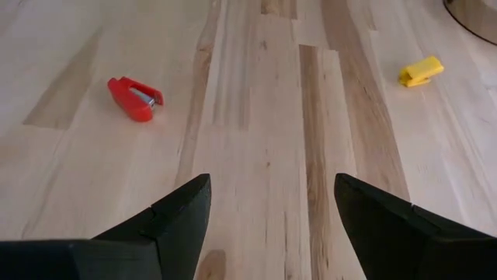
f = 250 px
> For a 8 centimeters opening, is the small red stapler narrow enough? Reply YES or NO.
YES.
> Estimate depth: the small red stapler.
18.7 centimeters.
